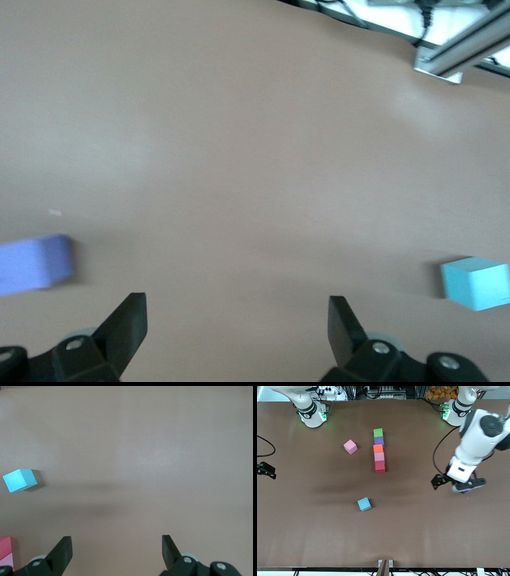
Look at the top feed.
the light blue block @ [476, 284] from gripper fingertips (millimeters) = 443
